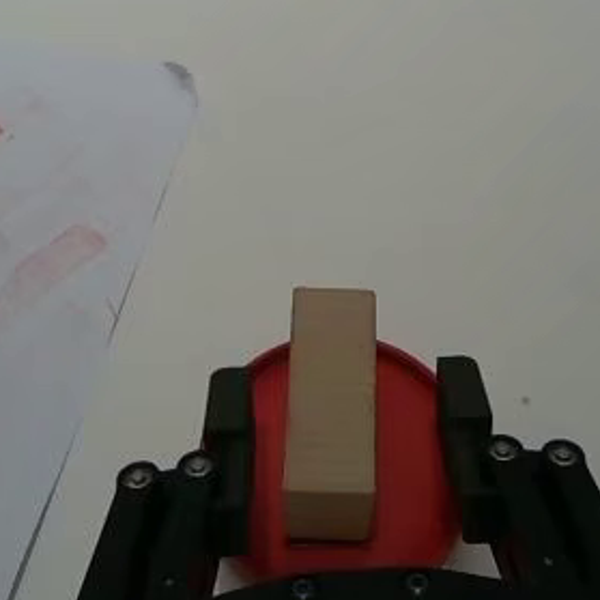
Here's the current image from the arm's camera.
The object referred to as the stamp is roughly 4.7cm long.
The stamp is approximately 1.6cm in width.
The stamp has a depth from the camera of 15.8cm.
